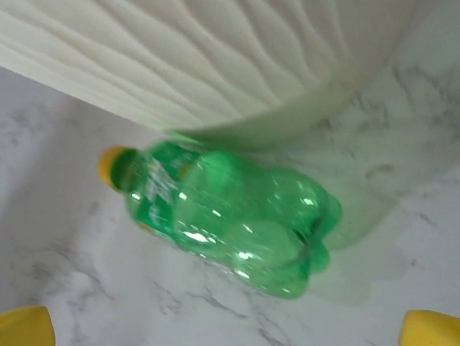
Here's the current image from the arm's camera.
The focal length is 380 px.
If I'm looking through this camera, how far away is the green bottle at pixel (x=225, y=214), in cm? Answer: Depth: 18.1 cm.
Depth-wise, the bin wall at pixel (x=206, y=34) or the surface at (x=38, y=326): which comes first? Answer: It looks like the surface at (x=38, y=326) is nearer.
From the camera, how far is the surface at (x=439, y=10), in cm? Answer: The depth is 21.1 cm.
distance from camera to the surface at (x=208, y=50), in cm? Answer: The camera is 14.2 cm from the surface at (x=208, y=50).
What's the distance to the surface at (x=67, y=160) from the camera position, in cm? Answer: I'd estimate 35.0 cm.
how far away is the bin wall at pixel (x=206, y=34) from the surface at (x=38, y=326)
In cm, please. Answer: About 10.3 cm.
